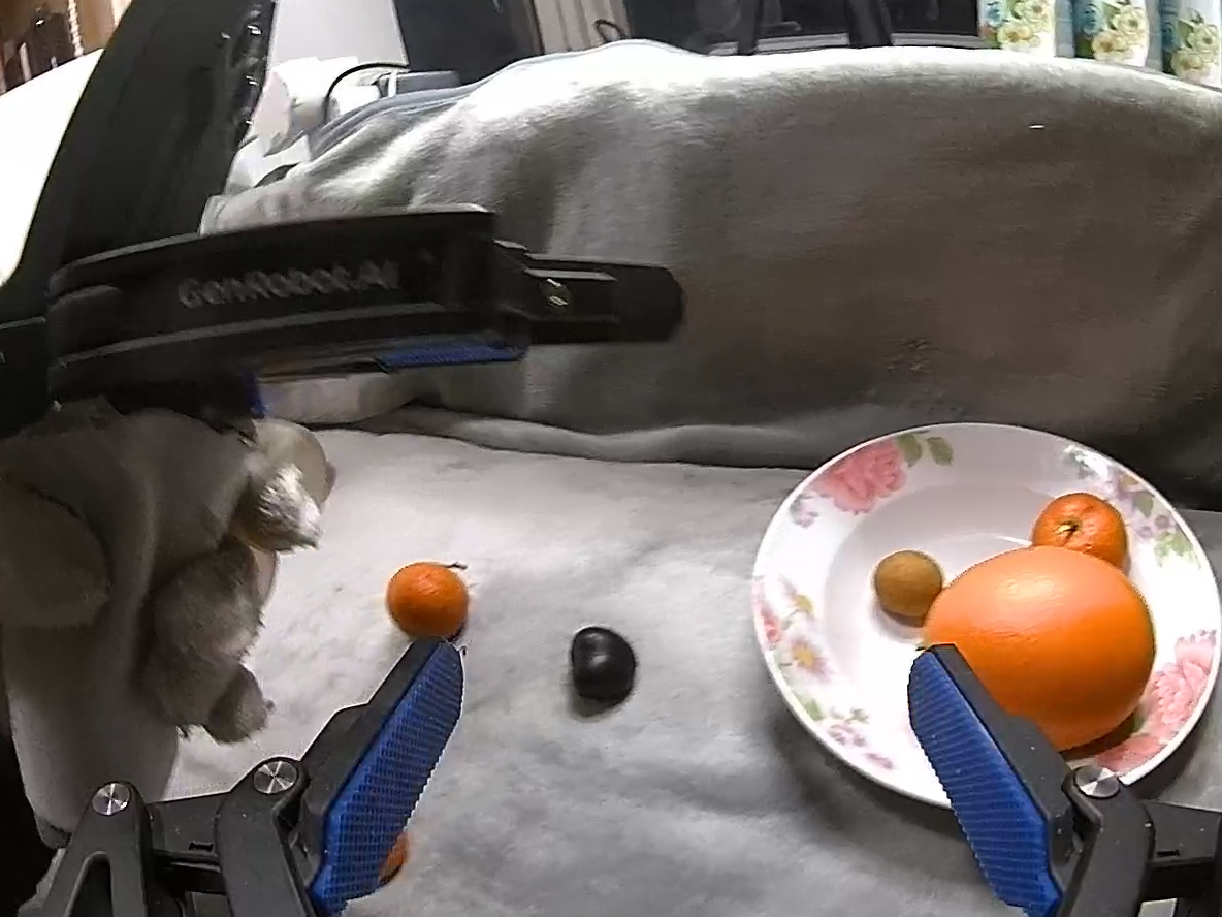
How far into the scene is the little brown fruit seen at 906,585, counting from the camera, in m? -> Roughly 0.22 m
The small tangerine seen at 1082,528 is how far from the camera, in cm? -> Roughly 20 cm
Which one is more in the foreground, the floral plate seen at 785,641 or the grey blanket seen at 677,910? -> The grey blanket
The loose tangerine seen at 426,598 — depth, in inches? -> Roughly 10 in
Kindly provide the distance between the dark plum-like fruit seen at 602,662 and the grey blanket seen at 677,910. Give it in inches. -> Roughly 4 in
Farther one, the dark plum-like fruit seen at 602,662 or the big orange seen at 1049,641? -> The dark plum-like fruit
